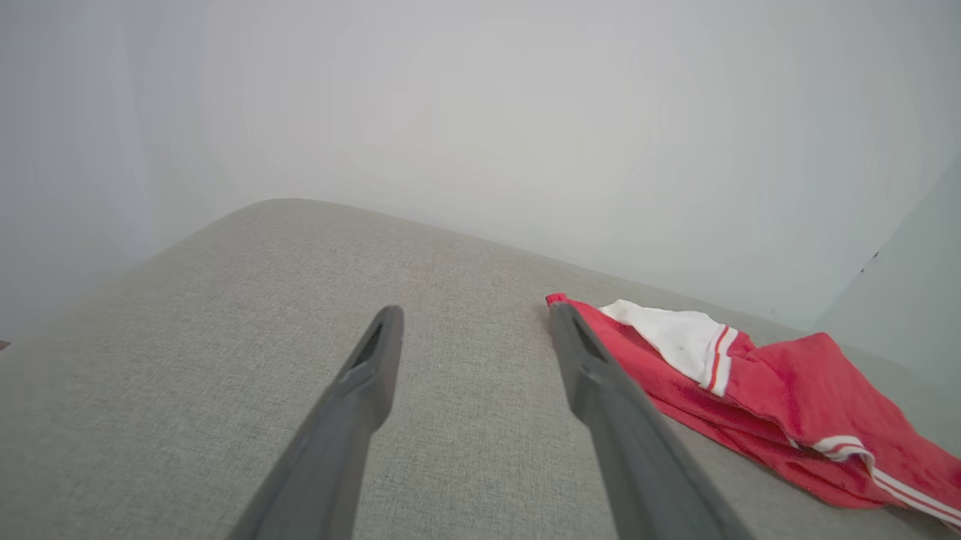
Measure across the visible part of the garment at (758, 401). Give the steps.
Real span ≈ 9.8 cm
Edge pixels: (733, 449), (792, 341)
Span in the image = √((792 - 733)² + (449 - 341)²) = 123 px
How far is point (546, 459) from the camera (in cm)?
23.4
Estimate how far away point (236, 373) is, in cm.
23.7
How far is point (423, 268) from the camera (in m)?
0.388
